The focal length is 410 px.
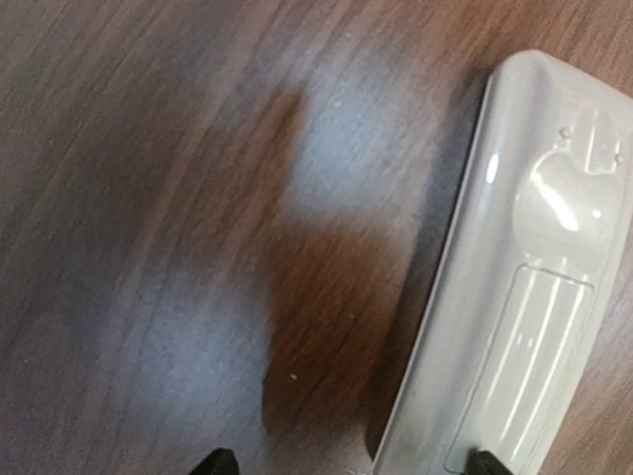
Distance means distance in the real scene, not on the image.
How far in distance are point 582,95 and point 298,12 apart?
0.261ft

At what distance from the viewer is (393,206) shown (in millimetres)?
107

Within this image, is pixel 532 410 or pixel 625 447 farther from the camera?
pixel 625 447

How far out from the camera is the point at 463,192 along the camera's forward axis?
0.098m

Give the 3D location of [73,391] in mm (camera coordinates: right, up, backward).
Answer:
(-84, -51, -117)

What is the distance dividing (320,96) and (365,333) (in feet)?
0.217

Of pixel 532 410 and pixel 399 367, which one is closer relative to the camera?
pixel 532 410

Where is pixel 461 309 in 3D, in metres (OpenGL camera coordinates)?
(0.034, -0.017, -0.090)

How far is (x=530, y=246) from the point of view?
8.4 cm

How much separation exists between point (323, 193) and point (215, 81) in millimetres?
44

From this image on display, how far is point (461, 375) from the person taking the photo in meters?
0.089

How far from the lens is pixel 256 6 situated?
0.105 m

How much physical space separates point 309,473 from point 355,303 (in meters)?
0.058

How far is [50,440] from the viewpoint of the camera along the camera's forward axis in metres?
0.119

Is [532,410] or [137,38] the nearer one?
[532,410]

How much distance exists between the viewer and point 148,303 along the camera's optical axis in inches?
4.43

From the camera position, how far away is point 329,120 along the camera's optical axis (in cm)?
10.7

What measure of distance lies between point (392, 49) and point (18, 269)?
13.8 centimetres

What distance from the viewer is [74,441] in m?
0.118

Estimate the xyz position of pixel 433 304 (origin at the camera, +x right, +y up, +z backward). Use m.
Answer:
(0.030, -0.017, -0.100)

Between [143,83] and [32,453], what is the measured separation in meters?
0.145
